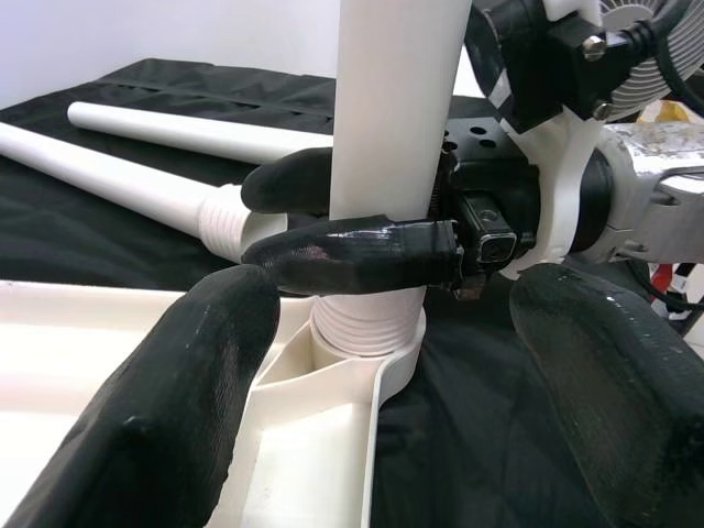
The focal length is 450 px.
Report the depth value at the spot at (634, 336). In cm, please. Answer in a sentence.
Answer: The camera is 6.6 cm from the spot at (634, 336).
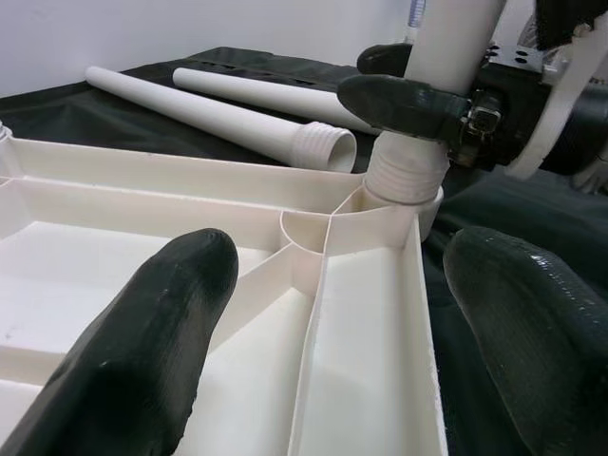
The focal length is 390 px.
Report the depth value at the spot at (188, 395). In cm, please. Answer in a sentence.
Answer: The camera is 6.9 cm from the spot at (188, 395).
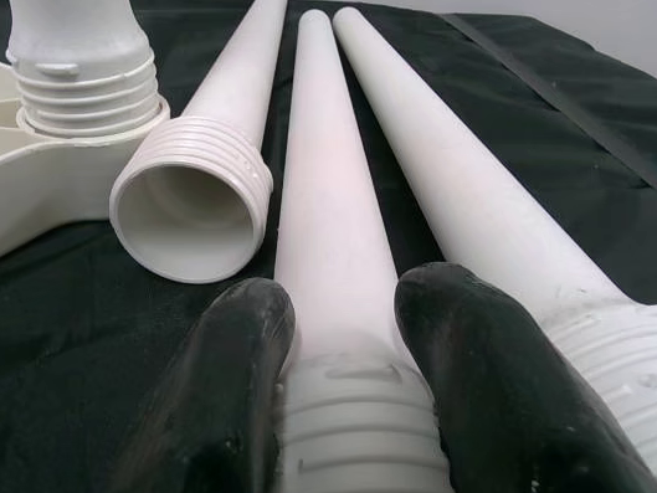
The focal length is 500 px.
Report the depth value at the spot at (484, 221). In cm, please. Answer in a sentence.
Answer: The camera is 17.0 cm from the spot at (484, 221).
